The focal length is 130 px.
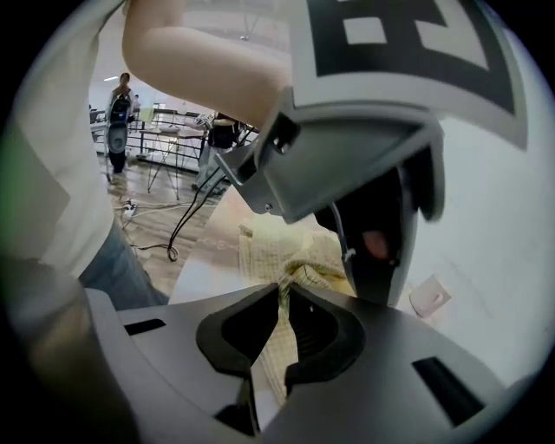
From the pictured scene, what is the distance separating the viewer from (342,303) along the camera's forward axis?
0.053m

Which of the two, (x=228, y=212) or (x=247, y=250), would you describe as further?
(x=228, y=212)

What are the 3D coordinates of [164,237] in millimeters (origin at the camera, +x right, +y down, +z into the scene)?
(-1048, 141, 920)

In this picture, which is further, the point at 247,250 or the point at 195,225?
the point at 195,225

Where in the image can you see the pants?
[299, 260]

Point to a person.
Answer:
(116, 113)

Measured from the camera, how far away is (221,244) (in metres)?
0.193

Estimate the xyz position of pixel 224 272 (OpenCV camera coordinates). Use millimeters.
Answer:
(-77, 68, 157)

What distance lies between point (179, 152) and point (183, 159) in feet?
0.666

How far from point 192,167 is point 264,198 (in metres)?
2.416

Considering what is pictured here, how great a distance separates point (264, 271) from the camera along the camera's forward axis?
0.576 ft

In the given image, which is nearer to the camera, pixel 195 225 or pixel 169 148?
pixel 195 225

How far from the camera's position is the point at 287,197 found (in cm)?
5.7

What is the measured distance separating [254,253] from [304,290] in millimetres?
134

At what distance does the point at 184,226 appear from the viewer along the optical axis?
111.8 centimetres

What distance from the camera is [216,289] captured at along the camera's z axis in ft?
0.445

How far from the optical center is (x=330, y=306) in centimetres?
5.2

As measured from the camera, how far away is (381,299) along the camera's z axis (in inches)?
2.82

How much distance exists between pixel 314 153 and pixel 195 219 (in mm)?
1544
